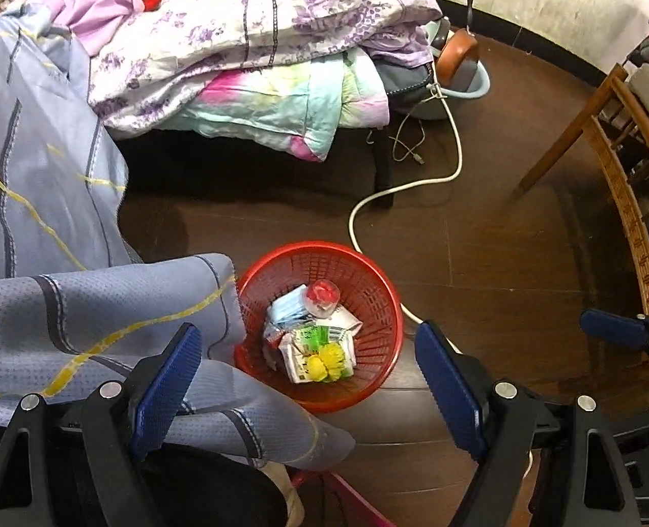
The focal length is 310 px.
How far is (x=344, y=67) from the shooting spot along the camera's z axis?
328 millimetres

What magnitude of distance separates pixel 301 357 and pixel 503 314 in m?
0.438

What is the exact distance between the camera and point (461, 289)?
0.590 meters

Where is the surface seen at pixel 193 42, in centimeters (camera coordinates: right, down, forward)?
(-14.8, -25.1, 26.9)

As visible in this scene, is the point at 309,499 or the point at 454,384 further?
the point at 309,499

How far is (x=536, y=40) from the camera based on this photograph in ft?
3.103

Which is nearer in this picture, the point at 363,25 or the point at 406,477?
the point at 363,25

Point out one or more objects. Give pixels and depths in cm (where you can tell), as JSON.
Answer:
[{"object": "floor", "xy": [486, 249], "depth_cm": 62.6}, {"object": "blue sheet", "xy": [2, 249]}]

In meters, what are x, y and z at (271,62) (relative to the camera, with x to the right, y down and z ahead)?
(-0.061, -0.238, 0.313)

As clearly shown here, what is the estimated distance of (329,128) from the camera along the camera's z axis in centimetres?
37.1

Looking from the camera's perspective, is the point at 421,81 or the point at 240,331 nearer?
the point at 240,331

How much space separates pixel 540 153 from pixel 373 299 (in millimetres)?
795

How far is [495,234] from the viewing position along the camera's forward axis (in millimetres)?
641

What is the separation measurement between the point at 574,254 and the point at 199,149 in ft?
3.276

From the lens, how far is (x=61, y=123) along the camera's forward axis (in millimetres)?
250

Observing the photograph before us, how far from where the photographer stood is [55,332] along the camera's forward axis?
0.276ft

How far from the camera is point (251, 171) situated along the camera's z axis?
0.641 meters

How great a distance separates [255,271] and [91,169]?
0.823 ft
